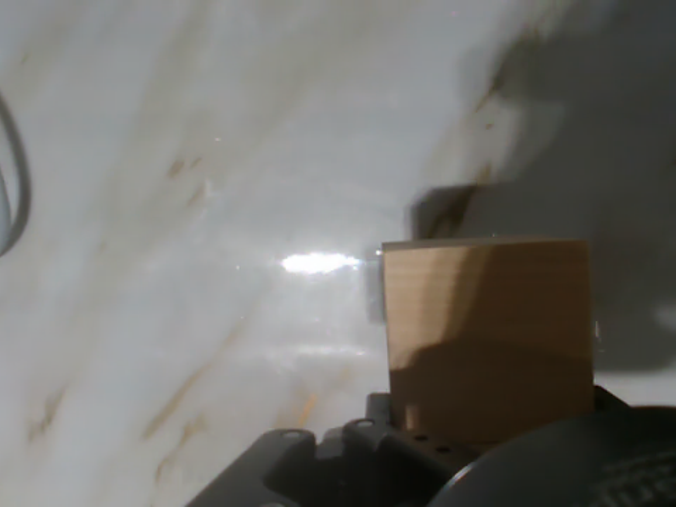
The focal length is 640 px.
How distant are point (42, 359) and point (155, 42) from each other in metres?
0.174

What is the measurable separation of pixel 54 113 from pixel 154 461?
0.613ft

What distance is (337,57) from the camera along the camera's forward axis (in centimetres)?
32.0

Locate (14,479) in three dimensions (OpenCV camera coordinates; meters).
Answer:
(-0.171, 0.120, 0.349)

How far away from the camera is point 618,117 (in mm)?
310

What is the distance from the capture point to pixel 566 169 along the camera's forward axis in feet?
1.029

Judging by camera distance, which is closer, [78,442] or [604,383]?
[604,383]

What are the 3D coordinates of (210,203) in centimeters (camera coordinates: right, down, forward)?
(-6.5, -2.6, 33.0)

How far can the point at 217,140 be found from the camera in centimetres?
32.8

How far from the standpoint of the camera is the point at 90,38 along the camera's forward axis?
1.081ft

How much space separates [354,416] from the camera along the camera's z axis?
1.084ft

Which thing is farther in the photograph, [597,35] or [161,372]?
[161,372]

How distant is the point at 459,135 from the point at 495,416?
0.189 meters

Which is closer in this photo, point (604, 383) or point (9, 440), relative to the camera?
point (604, 383)

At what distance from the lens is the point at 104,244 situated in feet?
1.104

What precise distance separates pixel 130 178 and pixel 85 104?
4.3cm

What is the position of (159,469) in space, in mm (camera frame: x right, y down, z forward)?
(-94, 114, 342)

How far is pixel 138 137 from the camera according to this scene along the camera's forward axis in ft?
1.086

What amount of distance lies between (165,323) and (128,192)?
0.070 meters

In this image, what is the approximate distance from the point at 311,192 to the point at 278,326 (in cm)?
7.1

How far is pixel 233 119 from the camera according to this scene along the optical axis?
0.326 meters
